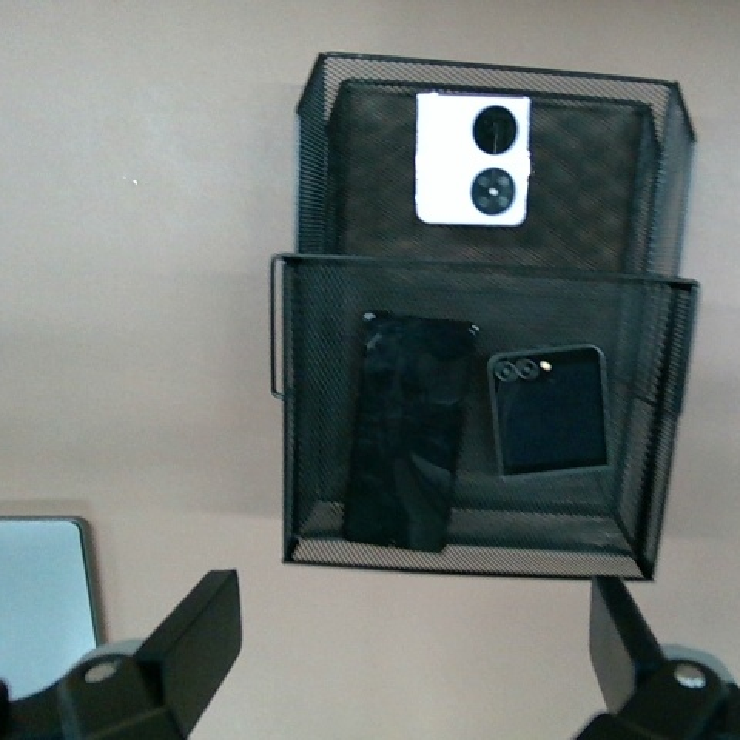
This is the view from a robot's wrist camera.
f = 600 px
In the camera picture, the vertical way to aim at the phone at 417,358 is up.
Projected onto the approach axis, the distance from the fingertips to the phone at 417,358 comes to 220 mm.
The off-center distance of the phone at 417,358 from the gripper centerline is 14 mm to the left.
